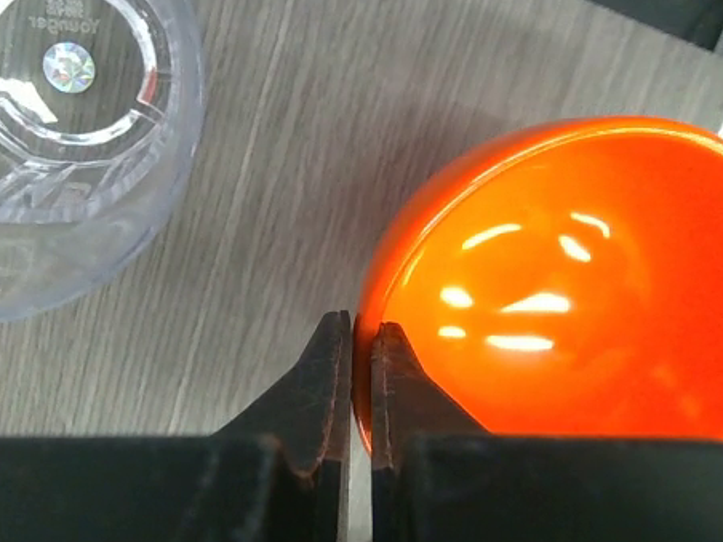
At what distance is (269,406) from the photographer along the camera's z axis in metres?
0.093

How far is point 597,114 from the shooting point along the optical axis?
206mm

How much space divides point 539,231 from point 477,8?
0.075 meters

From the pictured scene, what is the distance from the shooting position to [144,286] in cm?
20.1

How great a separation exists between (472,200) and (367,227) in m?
0.057

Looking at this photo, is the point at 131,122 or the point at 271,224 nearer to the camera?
the point at 131,122

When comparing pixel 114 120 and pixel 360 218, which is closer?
pixel 114 120

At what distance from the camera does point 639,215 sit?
0.516 feet

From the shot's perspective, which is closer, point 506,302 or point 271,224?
point 506,302

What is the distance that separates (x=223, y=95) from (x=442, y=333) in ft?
0.311

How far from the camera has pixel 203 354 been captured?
8.32 inches

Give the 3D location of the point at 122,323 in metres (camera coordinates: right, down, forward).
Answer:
(-0.077, 0.017, 0.203)

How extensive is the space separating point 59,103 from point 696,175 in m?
0.166

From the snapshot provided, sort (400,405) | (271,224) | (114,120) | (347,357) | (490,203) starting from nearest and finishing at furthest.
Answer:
(400,405) < (347,357) < (490,203) < (114,120) < (271,224)

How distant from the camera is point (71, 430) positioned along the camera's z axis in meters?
0.212

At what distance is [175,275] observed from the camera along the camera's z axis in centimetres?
20.1

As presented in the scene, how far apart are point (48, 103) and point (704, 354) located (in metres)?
0.191

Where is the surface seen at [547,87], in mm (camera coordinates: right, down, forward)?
(61, -60, 201)

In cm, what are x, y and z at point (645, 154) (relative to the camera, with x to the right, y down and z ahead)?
(6.4, -2.6, 13.8)

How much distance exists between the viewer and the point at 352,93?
192 mm

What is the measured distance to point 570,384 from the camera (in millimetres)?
177

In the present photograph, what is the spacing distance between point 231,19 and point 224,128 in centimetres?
3.1

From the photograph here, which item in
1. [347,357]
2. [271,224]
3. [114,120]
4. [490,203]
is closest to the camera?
[347,357]
